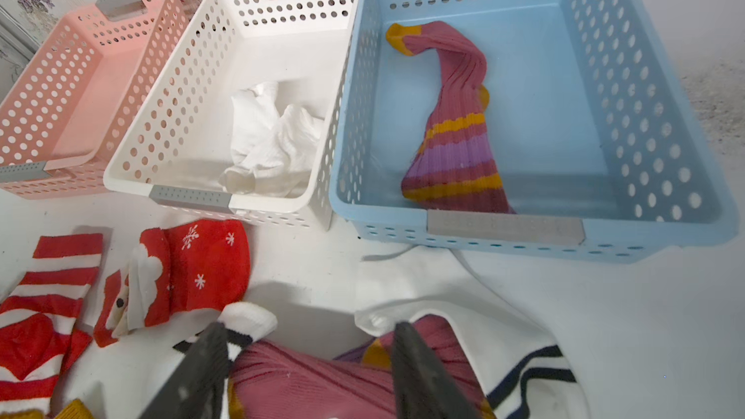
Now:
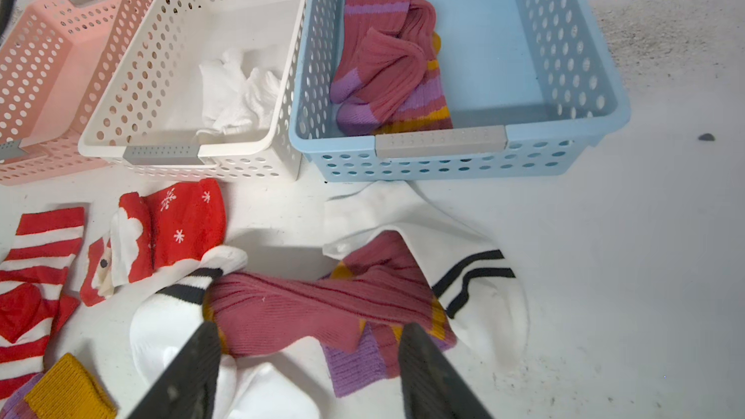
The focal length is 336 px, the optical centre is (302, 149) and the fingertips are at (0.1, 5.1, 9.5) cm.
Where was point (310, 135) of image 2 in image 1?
[349, 193]
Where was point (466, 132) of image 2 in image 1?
[535, 221]
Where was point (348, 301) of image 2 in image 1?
[387, 398]
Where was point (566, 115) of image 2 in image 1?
[643, 201]
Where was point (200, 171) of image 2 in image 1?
[226, 213]
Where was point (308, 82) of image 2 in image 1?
[349, 134]
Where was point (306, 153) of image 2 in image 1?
[347, 219]
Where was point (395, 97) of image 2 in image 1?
[442, 158]
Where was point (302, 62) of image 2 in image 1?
[345, 115]
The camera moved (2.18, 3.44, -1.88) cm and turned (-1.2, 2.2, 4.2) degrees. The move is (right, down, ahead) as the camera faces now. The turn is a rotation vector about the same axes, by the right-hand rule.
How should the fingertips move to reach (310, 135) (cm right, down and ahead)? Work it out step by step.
In image 1: (349, 193)
Lens distortion: small, but non-square pixels can throw off triangulation
Depth by eye ≈ 28.5 cm
Right of the camera = (x - centre x) * depth / focal length = (310 - 302) * 28.5 / 336 = 0.7 cm
Down from the camera = (y - centre y) * depth / focal length = (135 - 149) * 28.5 / 336 = -1.2 cm
Offset = (right, down, depth) - fingertips = (0.7, -1.2, 28.5) - (0.1, 5.1, 9.5) = (0.6, -6.3, 19.0) cm
Between the fingers? no
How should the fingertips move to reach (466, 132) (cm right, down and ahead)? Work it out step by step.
In image 1: (535, 221)
Lens distortion: small, but non-square pixels can throw off triangulation
Depth by eye ≈ 21.4 cm
Right of the camera = (x - centre x) * depth / focal length = (466 - 302) * 21.4 / 336 = 10.4 cm
Down from the camera = (y - centre y) * depth / focal length = (132 - 149) * 21.4 / 336 = -1.1 cm
Offset = (right, down, depth) - fingertips = (10.4, -1.1, 21.4) - (0.1, 5.1, 9.5) = (10.3, -6.2, 11.9) cm
Between the fingers? no
